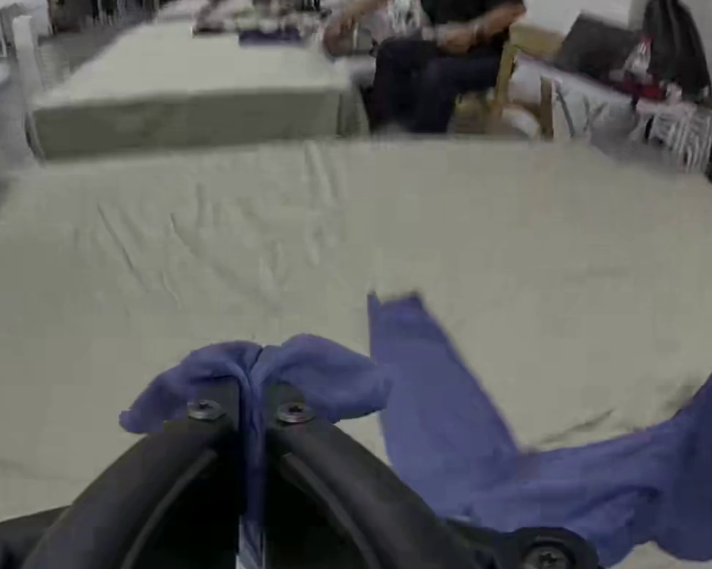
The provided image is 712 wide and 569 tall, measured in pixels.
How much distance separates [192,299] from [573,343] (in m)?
0.516

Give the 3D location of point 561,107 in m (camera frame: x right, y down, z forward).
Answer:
(0.848, -0.642, 1.459)

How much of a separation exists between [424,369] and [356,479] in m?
0.423

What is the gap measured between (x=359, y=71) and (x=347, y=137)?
2.936 ft

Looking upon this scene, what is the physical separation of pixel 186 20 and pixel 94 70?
162.1cm

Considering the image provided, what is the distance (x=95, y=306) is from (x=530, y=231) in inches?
27.97

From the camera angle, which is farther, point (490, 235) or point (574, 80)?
point (574, 80)

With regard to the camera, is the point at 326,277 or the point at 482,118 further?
the point at 482,118

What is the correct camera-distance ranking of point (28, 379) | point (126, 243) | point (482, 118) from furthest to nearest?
point (482, 118)
point (126, 243)
point (28, 379)

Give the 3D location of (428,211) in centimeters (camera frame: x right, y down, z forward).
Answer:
(13.0, -12.6, 73.8)

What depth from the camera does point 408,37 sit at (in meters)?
1.675

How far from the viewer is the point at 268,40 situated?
1827 mm

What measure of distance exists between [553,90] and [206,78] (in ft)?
4.447

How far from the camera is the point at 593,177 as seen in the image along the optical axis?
36.82 inches

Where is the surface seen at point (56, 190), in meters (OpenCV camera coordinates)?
(-0.570, -0.164, 0.644)

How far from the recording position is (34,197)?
2.028 ft

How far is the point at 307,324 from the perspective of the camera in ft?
1.697

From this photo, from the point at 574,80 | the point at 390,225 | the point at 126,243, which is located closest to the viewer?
the point at 126,243

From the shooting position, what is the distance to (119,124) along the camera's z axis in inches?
43.07

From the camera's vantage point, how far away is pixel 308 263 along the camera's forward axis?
598mm

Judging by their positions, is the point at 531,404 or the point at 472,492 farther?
the point at 531,404

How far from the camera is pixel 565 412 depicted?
0.462m

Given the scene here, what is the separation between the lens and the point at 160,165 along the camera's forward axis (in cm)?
75.4
